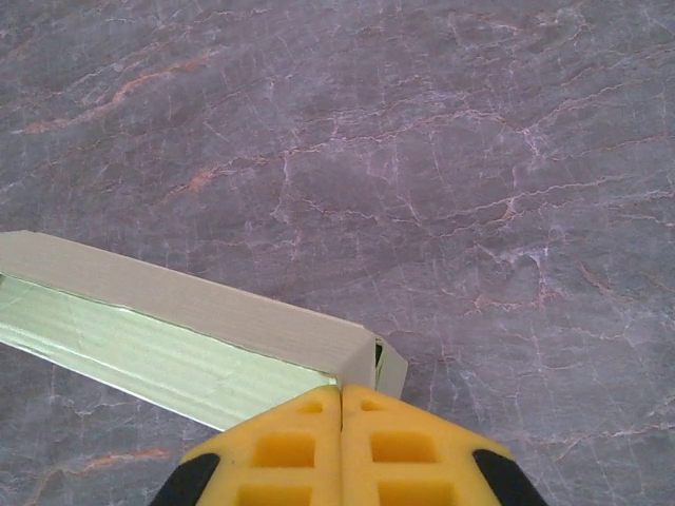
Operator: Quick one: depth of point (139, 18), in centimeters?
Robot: 33.7 cm
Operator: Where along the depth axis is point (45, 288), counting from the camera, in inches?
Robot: 6.0 in
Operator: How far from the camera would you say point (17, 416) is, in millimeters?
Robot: 257 mm
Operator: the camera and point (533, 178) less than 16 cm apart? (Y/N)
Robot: N
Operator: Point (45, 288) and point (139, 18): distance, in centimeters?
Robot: 28.2 cm
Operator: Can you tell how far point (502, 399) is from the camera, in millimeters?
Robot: 200 mm
